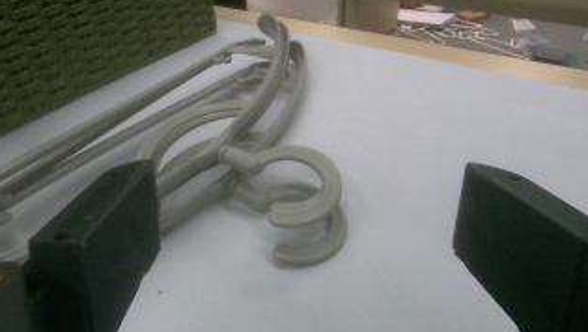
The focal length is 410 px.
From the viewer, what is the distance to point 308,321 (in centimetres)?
21.5

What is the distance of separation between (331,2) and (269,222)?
1.967m

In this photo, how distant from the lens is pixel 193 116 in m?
0.325

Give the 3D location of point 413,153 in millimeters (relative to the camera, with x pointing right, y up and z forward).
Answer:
(93, 10, 324)

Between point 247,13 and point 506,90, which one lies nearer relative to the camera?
point 506,90

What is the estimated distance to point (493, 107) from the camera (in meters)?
0.374

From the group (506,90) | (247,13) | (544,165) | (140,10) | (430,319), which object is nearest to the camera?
(430,319)

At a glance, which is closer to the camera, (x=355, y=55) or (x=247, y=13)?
(x=355, y=55)

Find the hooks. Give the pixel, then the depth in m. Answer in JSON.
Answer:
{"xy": [299, 202], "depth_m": 0.272}

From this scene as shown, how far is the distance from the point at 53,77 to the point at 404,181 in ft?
1.119

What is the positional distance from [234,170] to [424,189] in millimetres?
136

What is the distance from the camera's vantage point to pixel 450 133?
0.343 metres

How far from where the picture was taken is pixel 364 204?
0.281 metres

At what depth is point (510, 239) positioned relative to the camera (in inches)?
3.29

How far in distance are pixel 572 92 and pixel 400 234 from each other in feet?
0.848

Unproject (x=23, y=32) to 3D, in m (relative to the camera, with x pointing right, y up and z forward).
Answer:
(-0.245, 0.121, 0.348)

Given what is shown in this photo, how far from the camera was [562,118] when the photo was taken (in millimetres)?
356

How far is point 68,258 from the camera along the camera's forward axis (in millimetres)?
63
